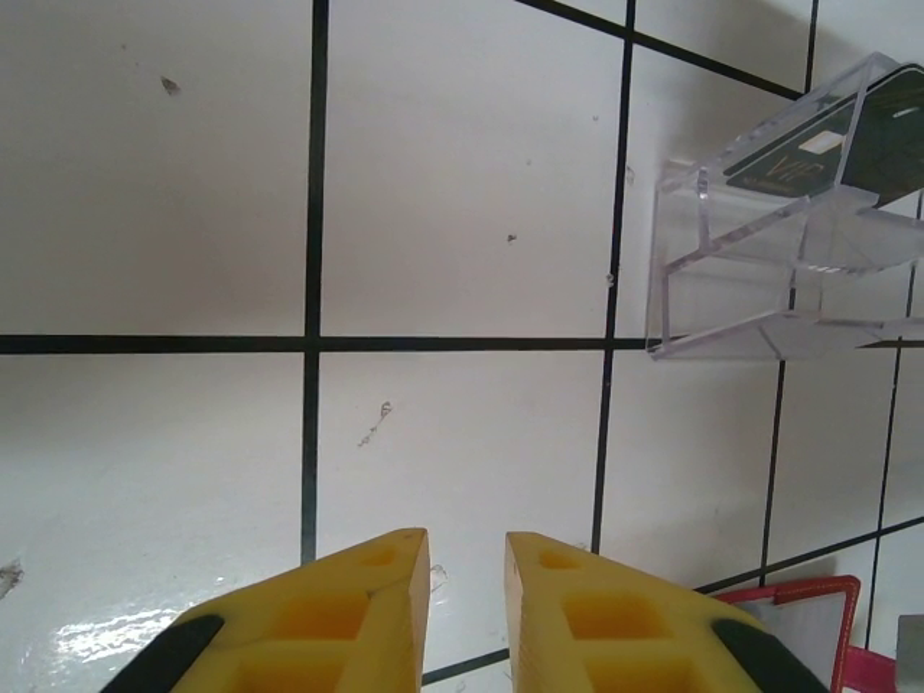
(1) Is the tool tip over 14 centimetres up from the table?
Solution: No
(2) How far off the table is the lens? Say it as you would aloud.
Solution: Fourteen centimetres
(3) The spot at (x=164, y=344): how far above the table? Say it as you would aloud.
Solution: Zero centimetres
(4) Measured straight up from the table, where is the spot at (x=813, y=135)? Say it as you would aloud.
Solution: Four centimetres
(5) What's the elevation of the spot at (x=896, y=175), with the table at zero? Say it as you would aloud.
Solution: Four centimetres
